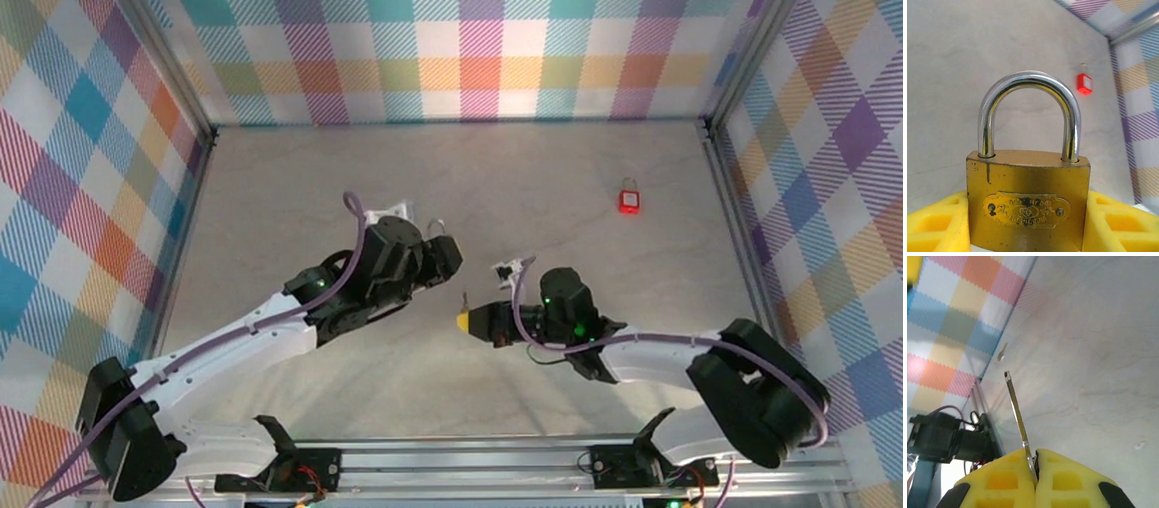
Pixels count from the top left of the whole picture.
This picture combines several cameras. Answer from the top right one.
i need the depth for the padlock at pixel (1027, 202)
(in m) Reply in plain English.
Approximately 0.072m.
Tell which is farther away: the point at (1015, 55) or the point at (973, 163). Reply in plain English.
That would be the point at (1015, 55).
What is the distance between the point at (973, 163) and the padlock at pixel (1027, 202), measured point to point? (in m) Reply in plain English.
Somewhere around 0.024m.
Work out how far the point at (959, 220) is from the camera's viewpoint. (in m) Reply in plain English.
I'd say 0.066m.
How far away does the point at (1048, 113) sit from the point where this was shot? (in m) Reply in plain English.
Looks like 0.439m.
